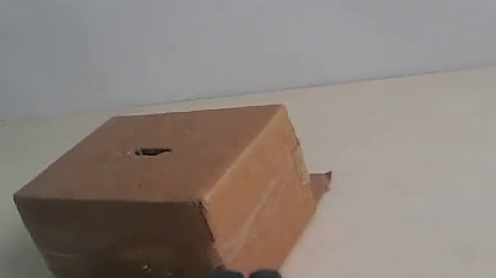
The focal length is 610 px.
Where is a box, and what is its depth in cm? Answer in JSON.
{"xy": [164, 198], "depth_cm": 41.1}
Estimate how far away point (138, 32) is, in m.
0.855
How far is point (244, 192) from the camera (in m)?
0.435
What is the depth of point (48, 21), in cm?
92.0
